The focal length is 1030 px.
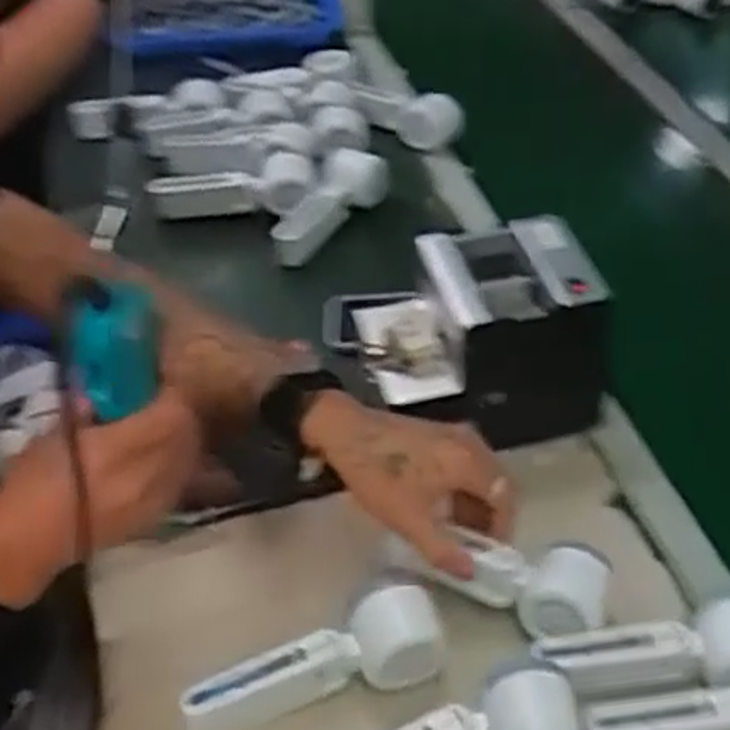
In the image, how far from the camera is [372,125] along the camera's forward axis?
1188 millimetres

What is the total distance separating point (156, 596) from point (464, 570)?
0.719 feet

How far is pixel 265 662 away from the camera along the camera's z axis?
66.7 cm

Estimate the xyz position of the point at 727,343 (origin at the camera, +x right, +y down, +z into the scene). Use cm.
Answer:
(45.7, -2.6, 125.2)

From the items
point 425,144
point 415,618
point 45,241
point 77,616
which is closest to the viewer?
point 415,618

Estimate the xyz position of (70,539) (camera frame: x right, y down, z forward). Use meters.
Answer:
(-0.163, 0.098, 0.618)

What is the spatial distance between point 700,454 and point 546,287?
68.9 centimetres

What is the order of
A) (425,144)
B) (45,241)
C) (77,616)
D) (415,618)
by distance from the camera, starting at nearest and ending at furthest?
(415,618) < (45,241) < (77,616) < (425,144)

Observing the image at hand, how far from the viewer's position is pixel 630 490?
0.81 meters

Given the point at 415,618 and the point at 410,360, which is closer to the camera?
the point at 415,618

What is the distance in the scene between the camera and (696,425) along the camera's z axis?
52.85 inches

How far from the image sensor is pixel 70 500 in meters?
0.60

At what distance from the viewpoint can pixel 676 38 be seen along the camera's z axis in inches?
57.88

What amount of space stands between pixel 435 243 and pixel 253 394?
188 mm

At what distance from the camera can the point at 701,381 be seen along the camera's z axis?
4.248 feet

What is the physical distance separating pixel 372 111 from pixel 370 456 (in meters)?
0.59

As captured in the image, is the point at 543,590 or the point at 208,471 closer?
the point at 543,590

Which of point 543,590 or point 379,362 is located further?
point 379,362

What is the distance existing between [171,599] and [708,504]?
88.2 cm

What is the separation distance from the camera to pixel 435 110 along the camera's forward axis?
1.17 metres

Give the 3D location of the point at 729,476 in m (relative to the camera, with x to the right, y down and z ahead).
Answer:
(0.498, 0.154, 1.362)

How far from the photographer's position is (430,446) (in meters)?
0.71

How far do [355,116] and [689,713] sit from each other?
0.77m
